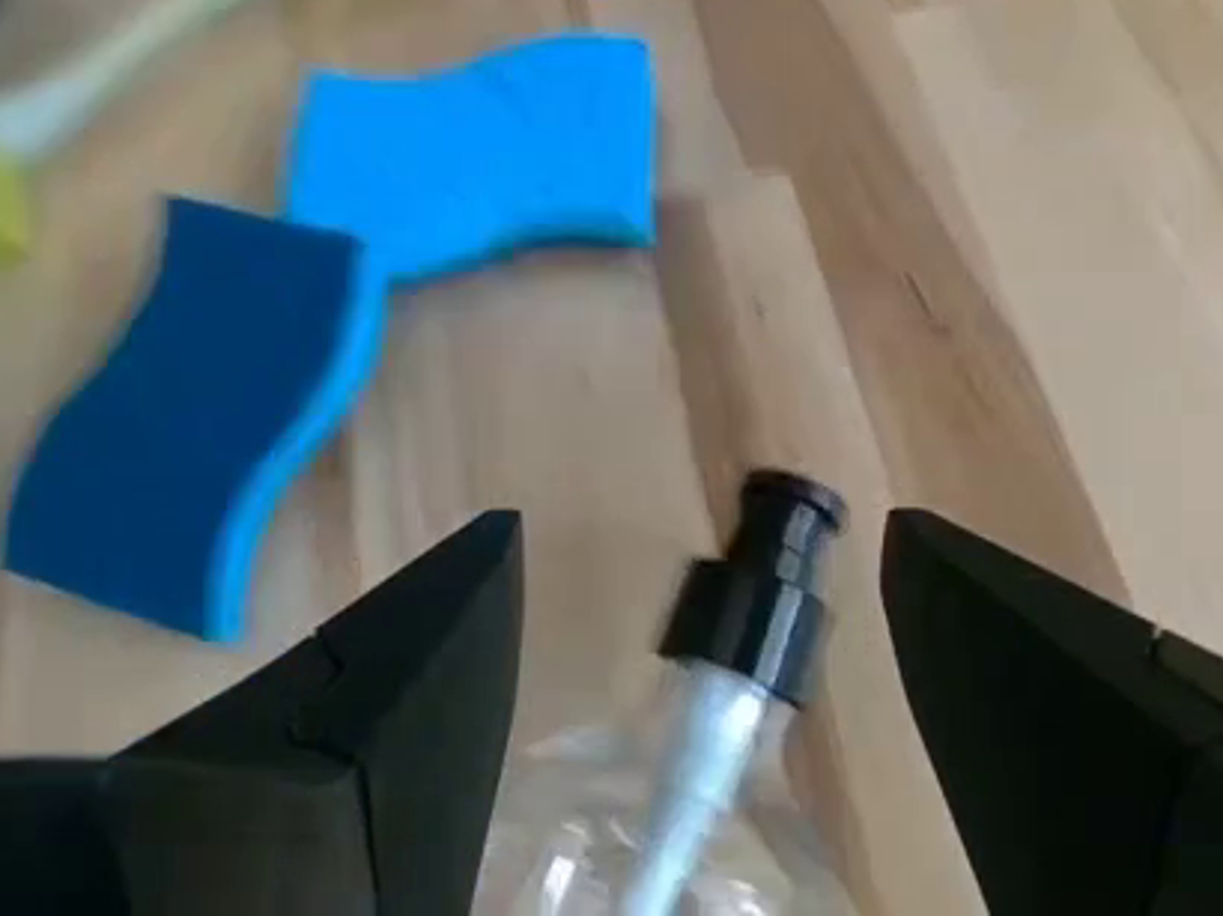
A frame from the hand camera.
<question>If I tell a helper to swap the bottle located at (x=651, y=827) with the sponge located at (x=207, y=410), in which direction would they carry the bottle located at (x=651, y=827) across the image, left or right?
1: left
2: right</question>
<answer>1</answer>
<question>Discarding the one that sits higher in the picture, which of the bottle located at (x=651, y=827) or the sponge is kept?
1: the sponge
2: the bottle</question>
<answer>2</answer>
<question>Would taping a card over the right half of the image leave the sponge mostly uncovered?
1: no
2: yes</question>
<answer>2</answer>
